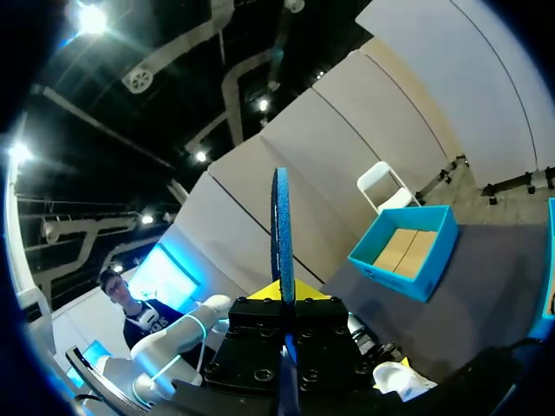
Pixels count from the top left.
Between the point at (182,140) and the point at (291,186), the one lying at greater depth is the point at (182,140).
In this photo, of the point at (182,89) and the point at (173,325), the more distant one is the point at (182,89).
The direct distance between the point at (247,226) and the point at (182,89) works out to 3.78 m.
